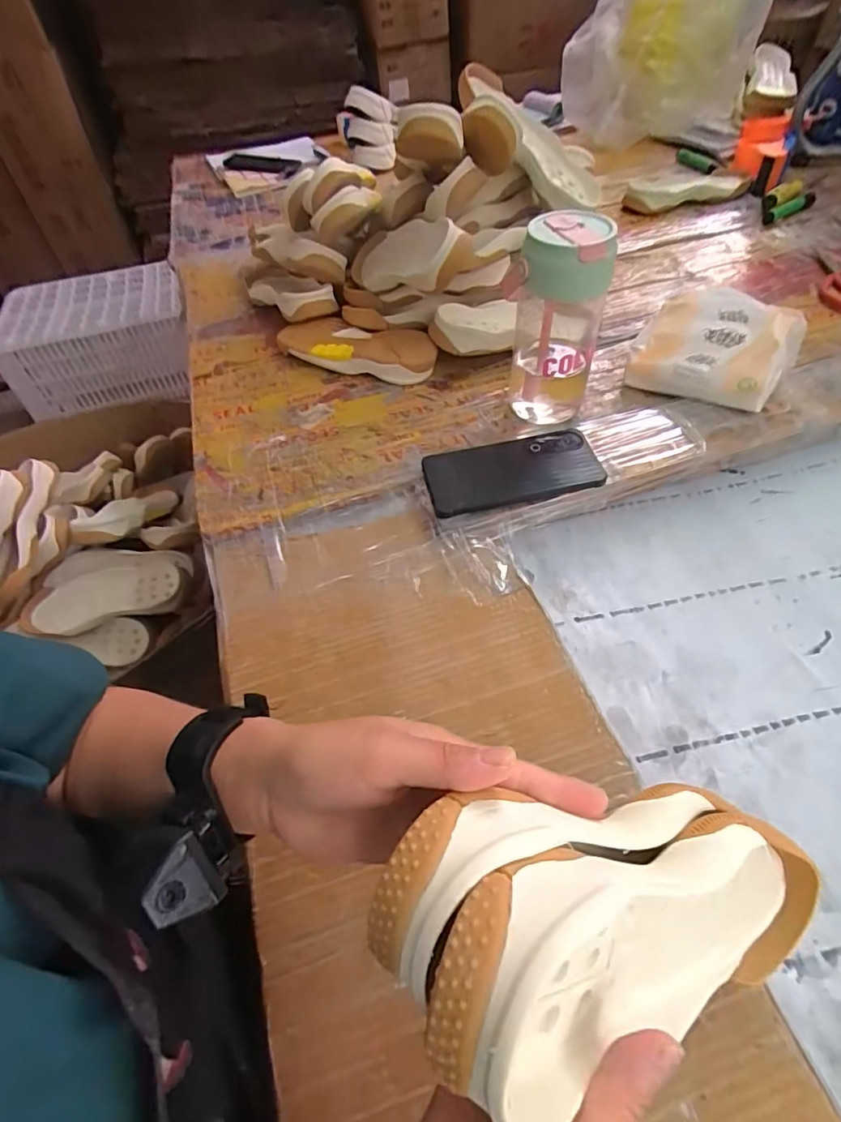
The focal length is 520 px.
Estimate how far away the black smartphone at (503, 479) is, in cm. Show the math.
Edge pixels: (427, 490), (597, 457)
Physical size across the line of sight ≈ 17.0 cm
Apparent size = sqrt((597 - 427)^2 + (490 - 457)^2) = 173 px
Distance = focal length * physical size / apparent size = 520 * 17.0 / 173 = 51.1 cm
